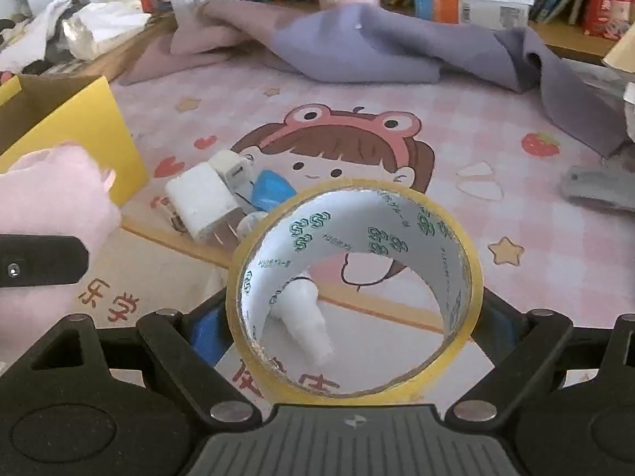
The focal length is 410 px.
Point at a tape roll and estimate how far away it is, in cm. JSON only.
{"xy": [346, 215], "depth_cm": 14.4}
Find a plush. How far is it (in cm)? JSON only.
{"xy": [54, 190], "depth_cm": 13.2}
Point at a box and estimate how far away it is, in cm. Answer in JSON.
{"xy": [29, 114], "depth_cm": 40.8}
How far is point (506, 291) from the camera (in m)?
0.25
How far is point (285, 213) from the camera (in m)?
0.13
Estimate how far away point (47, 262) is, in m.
0.11
